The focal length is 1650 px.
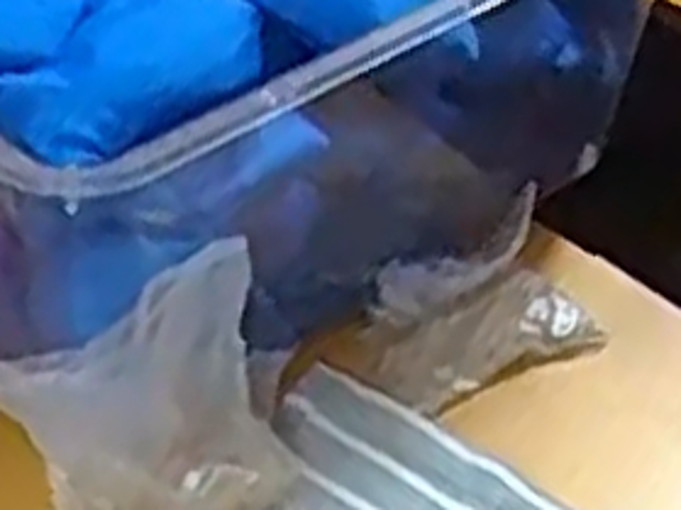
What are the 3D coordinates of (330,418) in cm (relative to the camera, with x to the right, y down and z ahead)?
(-0.3, 5.5, 56.4)

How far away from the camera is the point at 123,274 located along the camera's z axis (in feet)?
1.606

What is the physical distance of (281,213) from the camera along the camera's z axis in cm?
52.2

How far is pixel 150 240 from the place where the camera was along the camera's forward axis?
0.490 metres

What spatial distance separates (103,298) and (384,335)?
0.130 metres

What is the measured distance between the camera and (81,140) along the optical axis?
1.550 ft

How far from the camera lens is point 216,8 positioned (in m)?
0.522

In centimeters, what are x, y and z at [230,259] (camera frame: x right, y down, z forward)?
(-3.0, 0.1, 45.9)

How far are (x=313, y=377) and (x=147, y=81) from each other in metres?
0.135

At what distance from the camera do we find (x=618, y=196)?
4.918 ft

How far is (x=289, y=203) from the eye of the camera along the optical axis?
20.63 inches

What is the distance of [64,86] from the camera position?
1.573 ft

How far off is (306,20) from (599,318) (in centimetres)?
16.7

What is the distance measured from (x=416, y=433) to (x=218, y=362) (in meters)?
0.100

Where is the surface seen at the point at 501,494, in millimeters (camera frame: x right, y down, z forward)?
(52, 77, 537)

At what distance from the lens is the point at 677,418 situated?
58.7 cm
